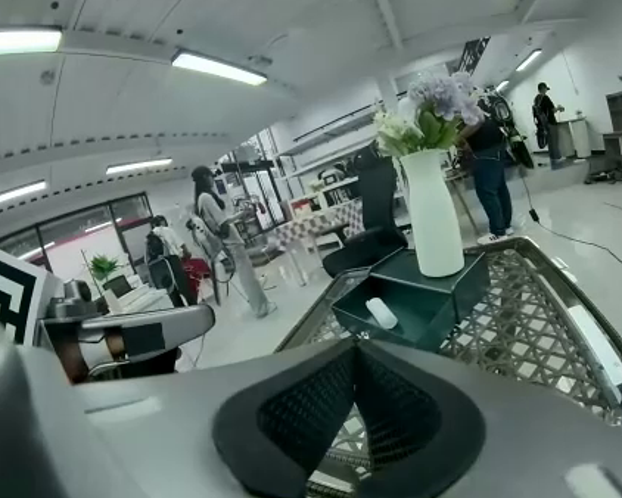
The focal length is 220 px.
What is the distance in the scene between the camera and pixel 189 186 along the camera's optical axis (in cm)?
555.3

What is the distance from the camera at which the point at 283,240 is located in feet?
8.202

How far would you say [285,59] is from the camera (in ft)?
8.099

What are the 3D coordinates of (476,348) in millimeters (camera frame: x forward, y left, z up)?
(270, -248, -161)

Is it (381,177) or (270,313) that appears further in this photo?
(270,313)

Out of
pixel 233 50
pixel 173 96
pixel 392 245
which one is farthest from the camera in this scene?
pixel 173 96

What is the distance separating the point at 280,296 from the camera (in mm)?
2779

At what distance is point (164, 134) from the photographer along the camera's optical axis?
11.221ft

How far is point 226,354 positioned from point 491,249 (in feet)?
7.268

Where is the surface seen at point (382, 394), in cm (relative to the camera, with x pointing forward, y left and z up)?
(8.6, -2.9, -6.5)

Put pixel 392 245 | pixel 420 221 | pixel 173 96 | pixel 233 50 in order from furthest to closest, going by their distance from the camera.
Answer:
pixel 173 96, pixel 233 50, pixel 392 245, pixel 420 221

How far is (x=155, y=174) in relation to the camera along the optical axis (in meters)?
4.961

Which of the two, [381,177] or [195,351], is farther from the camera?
[195,351]

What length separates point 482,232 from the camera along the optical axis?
6.297 feet

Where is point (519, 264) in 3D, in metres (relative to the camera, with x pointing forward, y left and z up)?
(0.378, -0.478, -0.044)

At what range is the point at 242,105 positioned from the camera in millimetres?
3439

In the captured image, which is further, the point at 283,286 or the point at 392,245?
the point at 283,286

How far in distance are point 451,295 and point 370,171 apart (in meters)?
1.328

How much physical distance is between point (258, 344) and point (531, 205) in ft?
11.731

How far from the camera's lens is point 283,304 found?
2.548m

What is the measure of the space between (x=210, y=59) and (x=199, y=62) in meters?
0.101

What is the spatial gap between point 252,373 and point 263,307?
2.425 metres

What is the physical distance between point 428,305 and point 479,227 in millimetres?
2373
